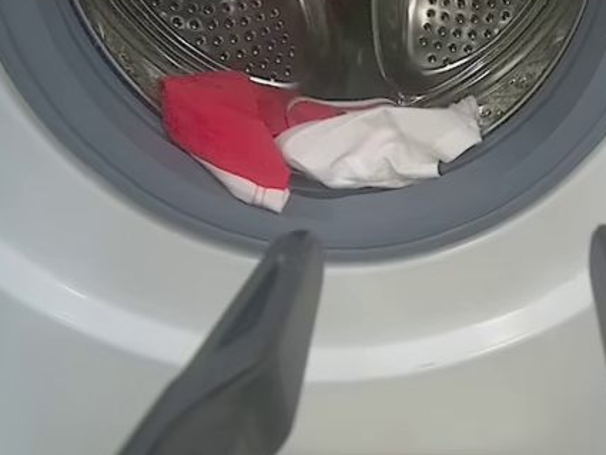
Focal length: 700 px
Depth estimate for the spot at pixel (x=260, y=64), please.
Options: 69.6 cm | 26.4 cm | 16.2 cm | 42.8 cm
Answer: 69.6 cm
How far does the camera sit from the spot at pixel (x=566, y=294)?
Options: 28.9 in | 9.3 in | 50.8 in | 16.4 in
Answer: 16.4 in
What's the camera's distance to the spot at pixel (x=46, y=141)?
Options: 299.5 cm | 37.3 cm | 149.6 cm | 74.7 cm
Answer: 37.3 cm
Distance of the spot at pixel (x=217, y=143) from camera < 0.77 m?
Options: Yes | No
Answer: Yes
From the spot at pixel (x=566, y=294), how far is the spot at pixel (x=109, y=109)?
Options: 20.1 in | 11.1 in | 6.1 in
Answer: 11.1 in
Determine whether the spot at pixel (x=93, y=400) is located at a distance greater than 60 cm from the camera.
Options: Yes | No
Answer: No
